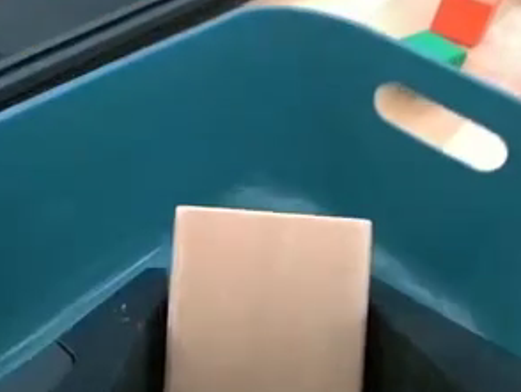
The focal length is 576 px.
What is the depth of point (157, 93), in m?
0.187
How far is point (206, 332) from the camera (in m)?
0.086
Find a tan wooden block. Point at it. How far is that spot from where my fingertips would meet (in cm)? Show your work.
Where the fingertips would meet: pixel (245, 304), depth ≈ 11.0 cm
Tan wooden block: pixel (267, 328), depth ≈ 8.6 cm
Ahead = object depth − fingertip depth = 8.6 − 11.0 = -2.4 cm
Right of the fingertips ≈ 0.1 cm
Down from the fingertips ≈ 0.0 cm
Total distance = √(ahead² + right² + down²) = √((-2.4)² + 0.1² + 0.0²) = 2.4 cm
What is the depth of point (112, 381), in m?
0.065
